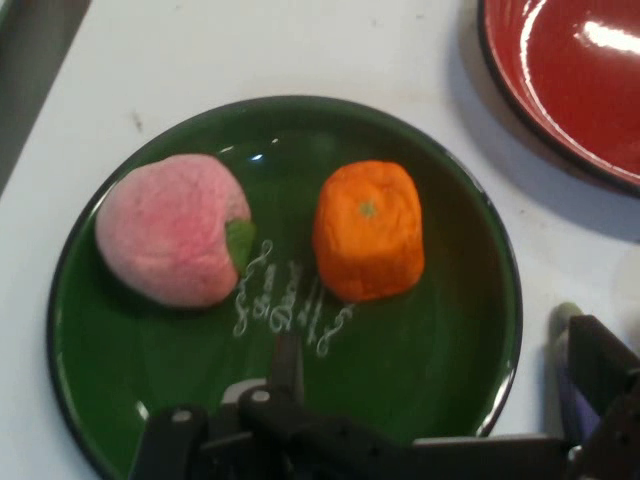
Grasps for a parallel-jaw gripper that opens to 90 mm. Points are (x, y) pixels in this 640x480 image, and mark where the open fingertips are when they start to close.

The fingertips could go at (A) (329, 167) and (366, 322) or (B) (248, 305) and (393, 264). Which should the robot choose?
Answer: A

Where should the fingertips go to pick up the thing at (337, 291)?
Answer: [[293, 249], [434, 228]]

